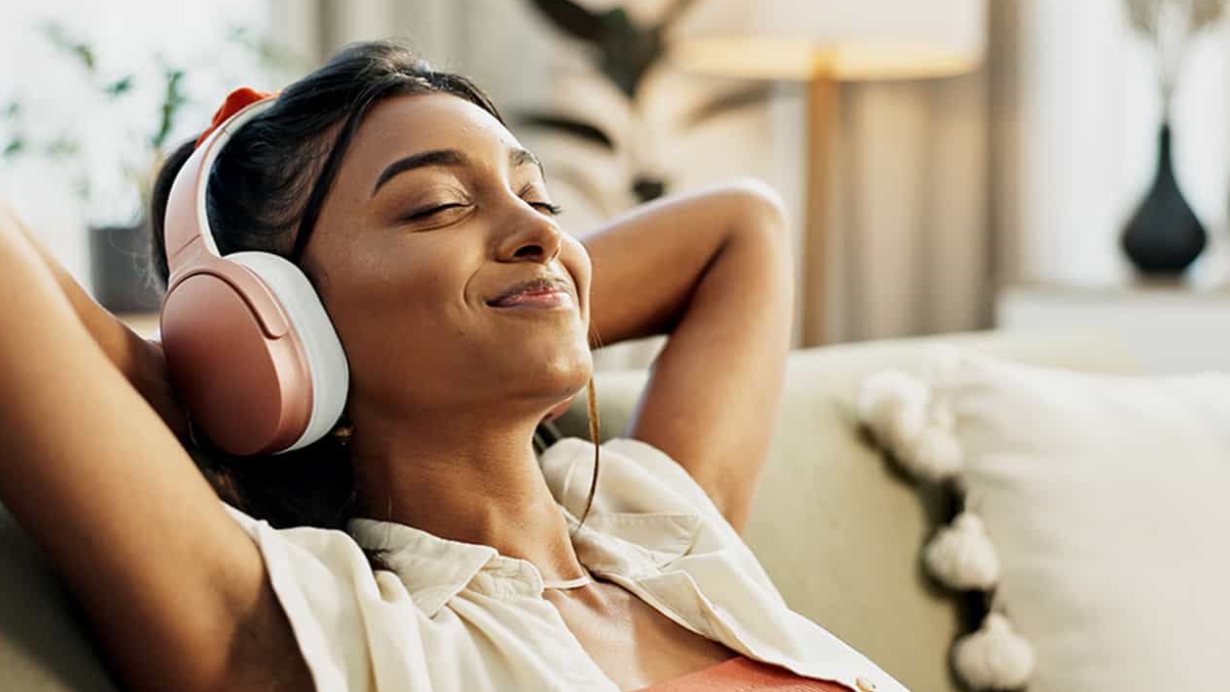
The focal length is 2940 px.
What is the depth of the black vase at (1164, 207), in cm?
314.4
